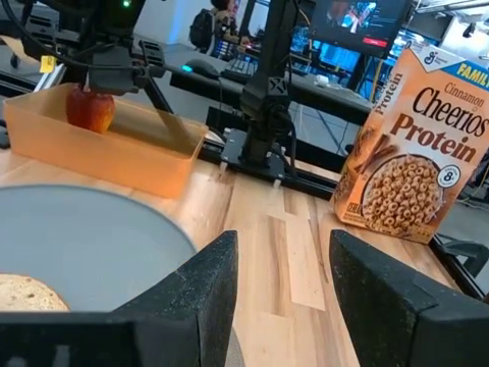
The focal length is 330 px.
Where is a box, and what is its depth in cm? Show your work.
Location: (443, 108)
Edges: (376, 231), (468, 61)
Apparent size = sqrt((468 - 376)^2 + (231 - 61)^2) = 193 px
Real size: about 29.7 cm
Depth = focal length * real size / apparent size = 330 * 29.7 / 193 = 50.8 cm
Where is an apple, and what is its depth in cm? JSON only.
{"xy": [90, 106], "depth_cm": 51.3}
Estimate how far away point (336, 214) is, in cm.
58.5
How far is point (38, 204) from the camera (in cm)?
35.4
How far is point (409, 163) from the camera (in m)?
0.543
